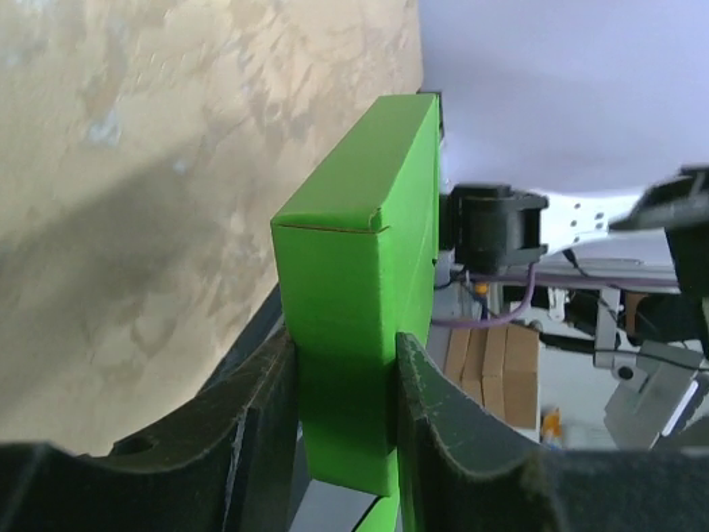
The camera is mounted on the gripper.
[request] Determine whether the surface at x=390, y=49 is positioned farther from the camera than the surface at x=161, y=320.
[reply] Yes.
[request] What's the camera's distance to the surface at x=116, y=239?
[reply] 22 centimeters.
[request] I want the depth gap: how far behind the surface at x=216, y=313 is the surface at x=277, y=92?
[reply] 5 centimeters.
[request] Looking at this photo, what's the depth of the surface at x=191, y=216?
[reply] 27 centimeters.
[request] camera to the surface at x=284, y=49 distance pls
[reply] 35 centimeters.
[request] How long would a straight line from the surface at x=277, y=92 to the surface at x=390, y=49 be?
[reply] 27 centimeters.
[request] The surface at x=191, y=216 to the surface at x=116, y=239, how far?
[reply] 5 centimeters.
